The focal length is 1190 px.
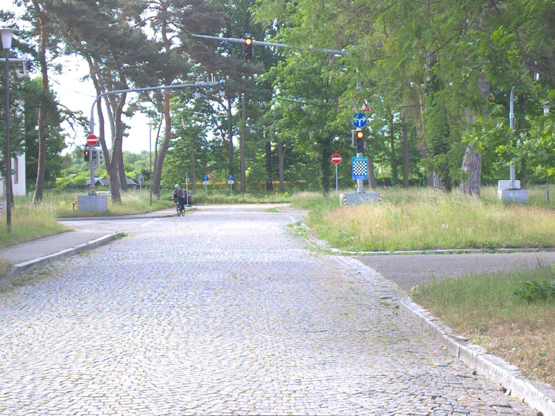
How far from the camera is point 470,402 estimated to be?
8.38 metres

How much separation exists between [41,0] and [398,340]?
5356cm

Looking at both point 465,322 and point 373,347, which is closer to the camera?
point 373,347

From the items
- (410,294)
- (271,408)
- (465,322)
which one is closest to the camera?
(271,408)

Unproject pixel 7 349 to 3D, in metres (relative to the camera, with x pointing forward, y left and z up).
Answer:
(11.30, 2.58, -1.34)

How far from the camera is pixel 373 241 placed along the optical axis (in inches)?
1073

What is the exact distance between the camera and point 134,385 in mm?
8935

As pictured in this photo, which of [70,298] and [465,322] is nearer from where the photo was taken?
[465,322]

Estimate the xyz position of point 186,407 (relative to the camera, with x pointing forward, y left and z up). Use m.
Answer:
(8.14, 0.62, -1.36)

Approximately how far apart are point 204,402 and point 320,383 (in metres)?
1.14

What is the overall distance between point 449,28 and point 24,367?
26.7ft

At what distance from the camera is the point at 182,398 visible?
27.8 feet

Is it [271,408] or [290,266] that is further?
[290,266]

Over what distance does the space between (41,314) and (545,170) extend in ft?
20.8

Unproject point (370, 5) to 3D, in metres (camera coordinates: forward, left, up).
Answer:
(15.58, -1.21, 2.64)

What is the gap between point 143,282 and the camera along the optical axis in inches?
715

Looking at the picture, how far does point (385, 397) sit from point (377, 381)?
61 centimetres

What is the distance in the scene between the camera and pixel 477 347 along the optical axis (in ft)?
35.4

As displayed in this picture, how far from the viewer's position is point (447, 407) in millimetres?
8004

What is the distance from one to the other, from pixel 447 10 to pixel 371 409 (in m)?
7.97

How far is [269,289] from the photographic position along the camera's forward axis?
1703cm

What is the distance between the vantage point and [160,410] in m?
7.96

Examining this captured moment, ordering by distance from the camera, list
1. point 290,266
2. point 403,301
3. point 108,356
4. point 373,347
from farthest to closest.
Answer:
point 290,266, point 403,301, point 373,347, point 108,356
